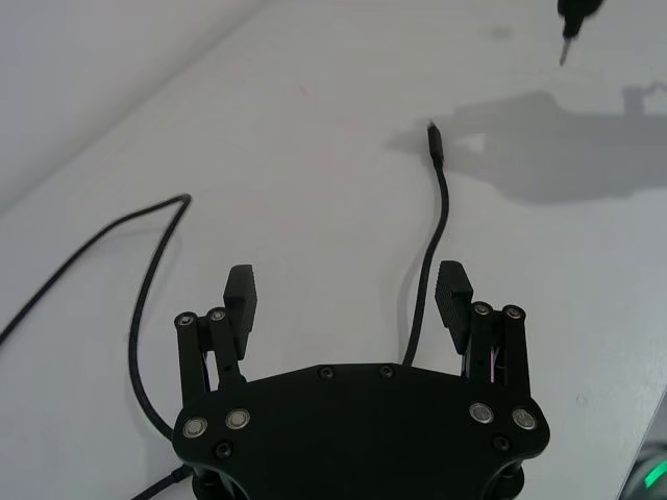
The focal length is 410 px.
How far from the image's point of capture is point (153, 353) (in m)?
0.314

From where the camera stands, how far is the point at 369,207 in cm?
34.1

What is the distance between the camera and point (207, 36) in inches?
20.78

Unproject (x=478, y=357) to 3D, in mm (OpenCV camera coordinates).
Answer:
(50, 36, 139)

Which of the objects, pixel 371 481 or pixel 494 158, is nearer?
pixel 371 481

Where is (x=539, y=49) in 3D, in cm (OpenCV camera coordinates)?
(21.5, -21.0, 42.2)

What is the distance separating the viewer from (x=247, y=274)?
168 millimetres

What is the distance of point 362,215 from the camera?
338 mm

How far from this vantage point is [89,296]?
1.172 ft

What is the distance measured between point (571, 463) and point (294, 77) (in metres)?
0.441

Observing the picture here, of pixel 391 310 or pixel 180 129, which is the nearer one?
pixel 391 310

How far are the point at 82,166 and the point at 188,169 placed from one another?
0.130m

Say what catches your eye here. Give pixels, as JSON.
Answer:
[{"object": "cable", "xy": [429, 245]}]

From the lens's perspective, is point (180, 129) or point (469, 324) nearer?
point (469, 324)

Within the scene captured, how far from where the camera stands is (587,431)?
23.3 centimetres

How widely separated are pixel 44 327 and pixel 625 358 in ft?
1.440

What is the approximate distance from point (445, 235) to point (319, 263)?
0.100 m

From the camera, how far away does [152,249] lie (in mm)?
370
